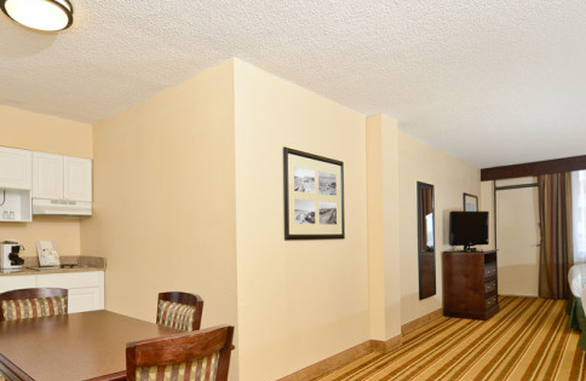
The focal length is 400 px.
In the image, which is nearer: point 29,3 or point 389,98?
point 29,3

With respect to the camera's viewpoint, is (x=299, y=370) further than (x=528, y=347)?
No

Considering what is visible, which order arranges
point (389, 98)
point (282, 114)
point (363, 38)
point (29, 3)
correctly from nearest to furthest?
point (29, 3)
point (363, 38)
point (282, 114)
point (389, 98)

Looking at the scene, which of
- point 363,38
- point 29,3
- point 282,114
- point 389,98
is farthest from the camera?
point 389,98

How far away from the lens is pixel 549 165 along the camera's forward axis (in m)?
8.02

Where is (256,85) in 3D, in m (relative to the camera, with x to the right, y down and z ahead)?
(-0.31, -0.80, 3.20)

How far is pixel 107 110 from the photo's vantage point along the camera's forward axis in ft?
13.3

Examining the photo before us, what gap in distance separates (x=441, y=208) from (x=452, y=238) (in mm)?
548

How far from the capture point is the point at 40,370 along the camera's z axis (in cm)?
130

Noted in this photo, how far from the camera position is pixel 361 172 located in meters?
4.53

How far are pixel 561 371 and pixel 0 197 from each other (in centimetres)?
564

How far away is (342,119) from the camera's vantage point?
427cm

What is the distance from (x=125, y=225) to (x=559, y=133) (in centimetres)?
577

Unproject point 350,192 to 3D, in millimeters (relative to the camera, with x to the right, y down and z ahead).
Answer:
(570, 50, 4276)

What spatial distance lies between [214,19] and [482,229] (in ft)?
19.0

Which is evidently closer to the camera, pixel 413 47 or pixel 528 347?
pixel 413 47

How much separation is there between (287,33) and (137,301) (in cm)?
269

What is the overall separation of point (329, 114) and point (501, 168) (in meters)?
5.77

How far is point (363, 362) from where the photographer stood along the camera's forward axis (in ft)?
13.0

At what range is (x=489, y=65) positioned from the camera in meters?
3.54

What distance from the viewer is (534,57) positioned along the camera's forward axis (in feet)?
11.2

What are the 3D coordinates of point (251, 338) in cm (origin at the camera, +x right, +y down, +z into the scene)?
(-33, 113, 290)

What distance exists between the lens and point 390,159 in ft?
15.5
